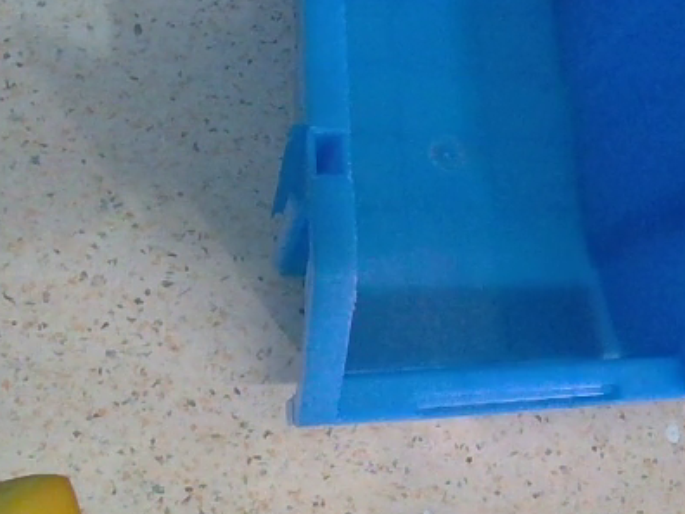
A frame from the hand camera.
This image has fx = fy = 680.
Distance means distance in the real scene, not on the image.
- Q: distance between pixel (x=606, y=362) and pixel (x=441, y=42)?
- approximately 0.165 meters
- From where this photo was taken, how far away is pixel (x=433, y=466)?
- approximately 0.266 meters
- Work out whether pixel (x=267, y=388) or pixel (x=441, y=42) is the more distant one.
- pixel (x=441, y=42)
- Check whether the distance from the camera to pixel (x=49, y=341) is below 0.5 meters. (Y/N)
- Y
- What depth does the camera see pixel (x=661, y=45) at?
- approximately 0.247 meters
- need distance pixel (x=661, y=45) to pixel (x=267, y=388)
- approximately 0.200 meters
